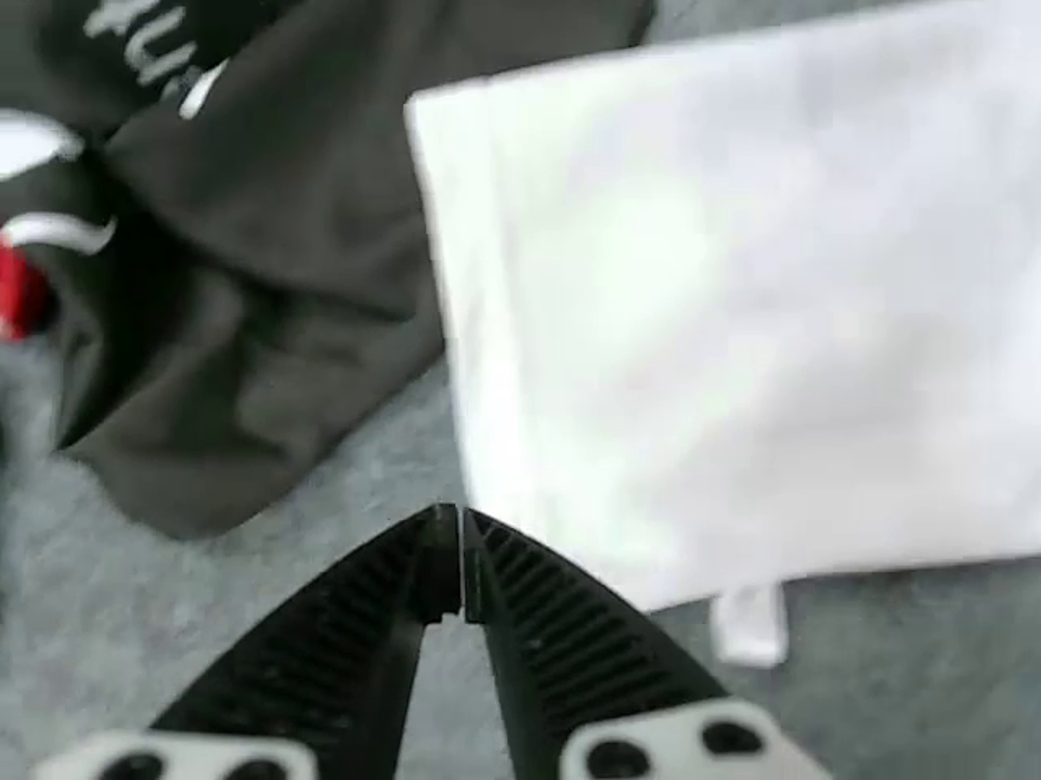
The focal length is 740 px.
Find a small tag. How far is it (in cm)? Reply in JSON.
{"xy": [749, 626], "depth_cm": 19.8}
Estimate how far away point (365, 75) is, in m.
0.207
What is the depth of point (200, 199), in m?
0.184
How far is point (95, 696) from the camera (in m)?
0.199
